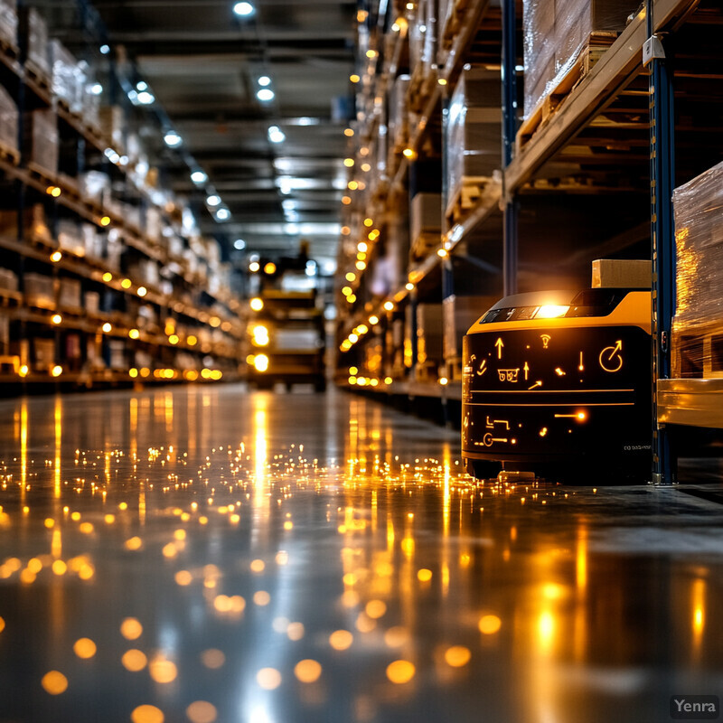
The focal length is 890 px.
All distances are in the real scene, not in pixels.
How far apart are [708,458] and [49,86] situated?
10859 mm

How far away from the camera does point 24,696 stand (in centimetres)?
103

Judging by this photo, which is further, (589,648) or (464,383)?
(464,383)

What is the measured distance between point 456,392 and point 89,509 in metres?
3.31

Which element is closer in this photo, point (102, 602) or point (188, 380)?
point (102, 602)

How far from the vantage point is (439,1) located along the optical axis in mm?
6262

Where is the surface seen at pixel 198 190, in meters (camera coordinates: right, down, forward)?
(-5.06, -5.31, 27.52)

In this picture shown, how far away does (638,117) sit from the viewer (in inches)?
157

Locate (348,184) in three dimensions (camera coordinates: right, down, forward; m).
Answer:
(-0.29, -3.88, 19.48)

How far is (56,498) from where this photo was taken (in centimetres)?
269

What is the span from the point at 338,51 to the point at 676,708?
691 inches

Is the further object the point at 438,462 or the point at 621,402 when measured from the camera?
the point at 438,462

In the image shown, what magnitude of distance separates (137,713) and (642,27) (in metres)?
2.53

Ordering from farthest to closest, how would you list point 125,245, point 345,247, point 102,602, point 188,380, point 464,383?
1. point 188,380
2. point 345,247
3. point 125,245
4. point 464,383
5. point 102,602

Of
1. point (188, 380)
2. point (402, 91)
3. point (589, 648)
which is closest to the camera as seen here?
point (589, 648)

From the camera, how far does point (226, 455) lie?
161 inches

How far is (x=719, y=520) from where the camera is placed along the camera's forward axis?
2197mm

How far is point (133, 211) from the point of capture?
59.6ft

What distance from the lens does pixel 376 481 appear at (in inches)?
123

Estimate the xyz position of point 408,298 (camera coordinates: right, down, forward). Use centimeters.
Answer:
(49, -64, 909)

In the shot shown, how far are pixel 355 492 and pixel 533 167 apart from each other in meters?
1.95

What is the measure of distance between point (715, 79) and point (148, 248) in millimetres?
16834

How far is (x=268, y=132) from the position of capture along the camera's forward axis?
71.6 feet
